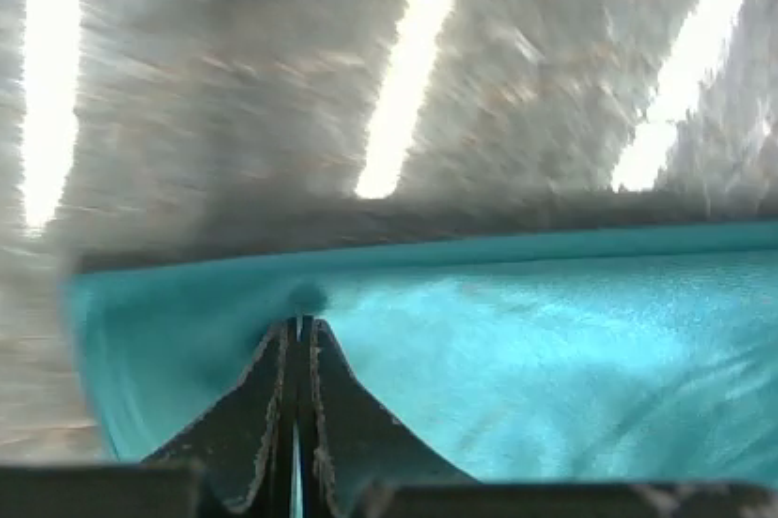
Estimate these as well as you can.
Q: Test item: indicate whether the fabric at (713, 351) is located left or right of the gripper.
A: Right.
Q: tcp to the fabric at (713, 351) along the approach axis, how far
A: Approximately 1.7 centimetres.
